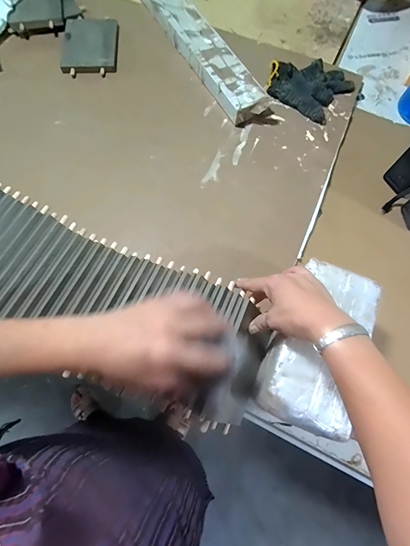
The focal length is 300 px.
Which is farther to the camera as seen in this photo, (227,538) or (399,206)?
(227,538)

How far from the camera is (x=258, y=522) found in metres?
1.17

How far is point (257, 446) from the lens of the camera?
1291 mm

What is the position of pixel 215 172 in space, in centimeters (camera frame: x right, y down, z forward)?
(2.1, -19.5, 57.4)

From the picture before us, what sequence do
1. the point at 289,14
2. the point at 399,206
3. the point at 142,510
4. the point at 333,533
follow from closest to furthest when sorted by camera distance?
the point at 142,510
the point at 399,206
the point at 289,14
the point at 333,533

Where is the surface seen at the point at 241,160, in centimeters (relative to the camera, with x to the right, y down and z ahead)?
(7.1, -22.3, 58.5)

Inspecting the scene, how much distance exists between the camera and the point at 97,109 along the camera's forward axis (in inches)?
27.51

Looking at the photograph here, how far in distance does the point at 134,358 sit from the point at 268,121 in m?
0.57

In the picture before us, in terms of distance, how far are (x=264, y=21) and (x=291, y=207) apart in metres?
0.51

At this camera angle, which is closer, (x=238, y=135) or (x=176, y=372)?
(x=176, y=372)

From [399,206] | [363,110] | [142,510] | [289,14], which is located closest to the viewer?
[142,510]

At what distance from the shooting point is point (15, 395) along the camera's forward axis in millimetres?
1242

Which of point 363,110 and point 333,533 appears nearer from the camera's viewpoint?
point 363,110

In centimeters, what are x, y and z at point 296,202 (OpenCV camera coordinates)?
(17.3, -13.4, 56.3)

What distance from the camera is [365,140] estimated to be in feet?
2.06

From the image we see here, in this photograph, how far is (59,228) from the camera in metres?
0.42

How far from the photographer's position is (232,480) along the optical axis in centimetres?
126.1

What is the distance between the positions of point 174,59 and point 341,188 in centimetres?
47.4

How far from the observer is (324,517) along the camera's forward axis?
1083 mm

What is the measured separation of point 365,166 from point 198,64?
0.41 meters

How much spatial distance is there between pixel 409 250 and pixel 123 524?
595 mm

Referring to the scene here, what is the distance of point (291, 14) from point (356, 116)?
333 millimetres

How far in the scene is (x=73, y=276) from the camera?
39.6 cm
